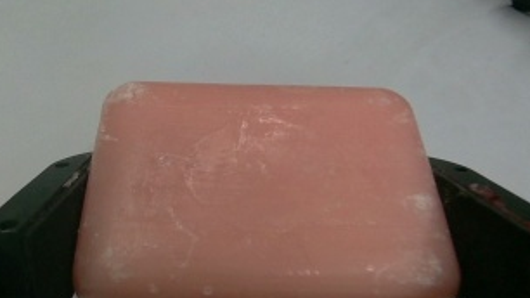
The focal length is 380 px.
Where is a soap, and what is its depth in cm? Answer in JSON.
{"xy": [264, 215], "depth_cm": 7.2}
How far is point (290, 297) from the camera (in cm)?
6.7
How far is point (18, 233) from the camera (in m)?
0.061
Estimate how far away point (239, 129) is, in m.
0.081
